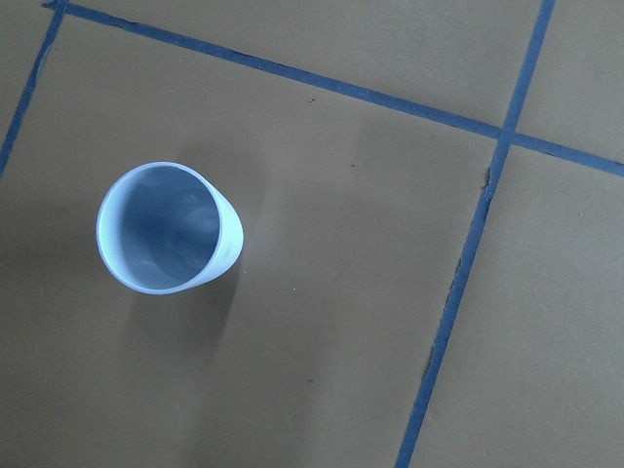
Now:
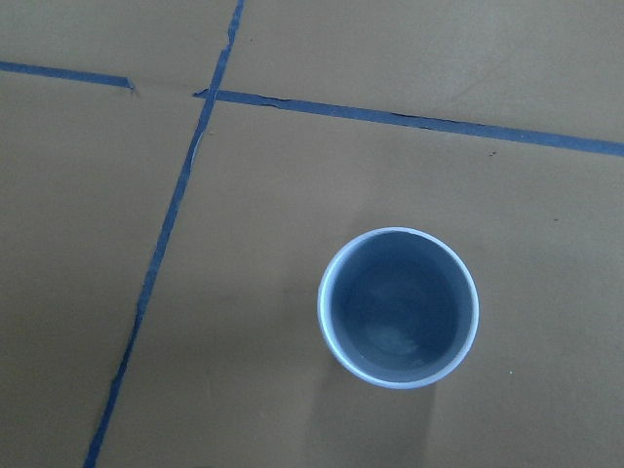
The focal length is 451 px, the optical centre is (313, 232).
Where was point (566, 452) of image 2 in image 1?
[326, 351]
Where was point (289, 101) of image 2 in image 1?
[136, 24]
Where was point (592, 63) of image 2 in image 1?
[410, 25]
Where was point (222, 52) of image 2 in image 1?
out of view
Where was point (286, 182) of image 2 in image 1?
[126, 105]
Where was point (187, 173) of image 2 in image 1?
[32, 85]
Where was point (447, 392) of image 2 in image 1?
[242, 300]
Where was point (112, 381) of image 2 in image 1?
out of view
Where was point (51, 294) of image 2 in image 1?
out of view
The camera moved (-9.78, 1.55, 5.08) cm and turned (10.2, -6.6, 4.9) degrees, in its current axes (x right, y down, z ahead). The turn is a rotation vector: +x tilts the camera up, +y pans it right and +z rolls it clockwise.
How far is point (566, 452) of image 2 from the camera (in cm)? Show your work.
Match in image 1: (326, 351)
Lens distortion: small
With the camera's turn undone = (326, 351) rotated by (-10.2, 6.6, -4.9) degrees = (396, 440)
Shift in x = 396 - 566 = -170 px
Pixels from centre = 396 - 313 = 83 px
Depth = (focal length × move right - pixels from centre × move ahead) / shift = (451 × (-9.78) - 83 × 5.08) / (-170) = (-4410.78 - 421.64) / (-170) = -4832.42 / (-170) = 28.4 cm
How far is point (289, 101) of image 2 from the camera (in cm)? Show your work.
Match in image 1: (136, 24)
Lens distortion: small
With the camera's turn undone = (136, 24) rotated by (-10.2, 6.6, -4.9) degrees = (190, 132)
Shift in x = 190 - 289 = -99 px
Pixels from centre = 190 - 313 = -123 px
Depth = (focal length × move right - pixels from centre × move ahead) / shift = (451 × (-9.78) - (-123) × 5.08) / (-99) = (-4410.78 - (-624.84)) / (-99) = -3785.94 / (-99) = 38.2 cm
